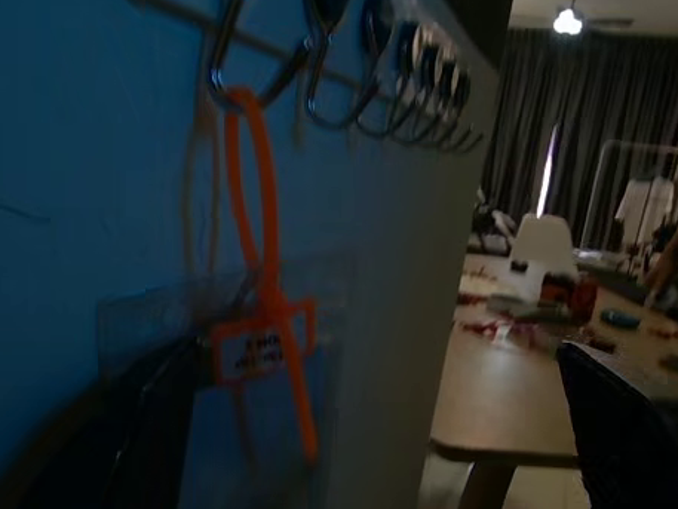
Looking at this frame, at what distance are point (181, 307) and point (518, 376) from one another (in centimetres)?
74.9

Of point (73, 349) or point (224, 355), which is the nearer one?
point (73, 349)

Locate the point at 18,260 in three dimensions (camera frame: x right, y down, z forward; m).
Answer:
(-0.046, 0.001, 0.084)

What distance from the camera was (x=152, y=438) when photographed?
7.9 cm

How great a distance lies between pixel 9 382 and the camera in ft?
0.283

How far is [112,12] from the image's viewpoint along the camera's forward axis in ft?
0.300

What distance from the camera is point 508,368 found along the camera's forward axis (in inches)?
32.36

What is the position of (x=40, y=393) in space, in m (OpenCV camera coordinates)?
(-0.047, 0.022, 0.092)

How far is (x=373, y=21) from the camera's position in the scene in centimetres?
18.6

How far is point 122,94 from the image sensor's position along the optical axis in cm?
9.6

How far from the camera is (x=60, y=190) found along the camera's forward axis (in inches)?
3.49

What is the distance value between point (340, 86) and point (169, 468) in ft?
0.421

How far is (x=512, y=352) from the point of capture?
34.54 inches

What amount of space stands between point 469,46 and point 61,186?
330 mm

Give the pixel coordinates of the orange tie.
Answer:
(270,263)

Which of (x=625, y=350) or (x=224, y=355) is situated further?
(x=625, y=350)

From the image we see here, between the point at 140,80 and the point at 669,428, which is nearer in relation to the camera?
the point at 669,428

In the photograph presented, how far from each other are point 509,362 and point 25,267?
82.3cm

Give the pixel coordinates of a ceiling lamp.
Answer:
(568,23)
